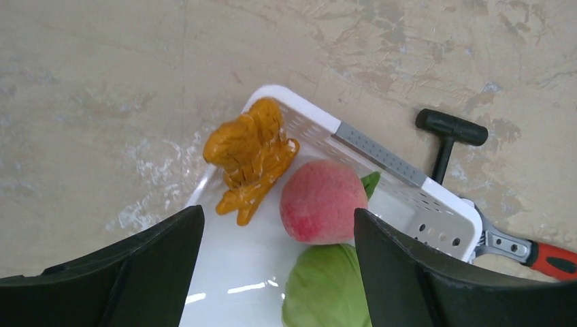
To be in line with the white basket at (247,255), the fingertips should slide 0.04 m to the left.
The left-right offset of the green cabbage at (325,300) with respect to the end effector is 0.03 m to the right.
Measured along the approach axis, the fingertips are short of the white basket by 0.05 m.
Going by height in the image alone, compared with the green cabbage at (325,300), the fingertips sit higher.
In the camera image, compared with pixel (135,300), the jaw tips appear higher.
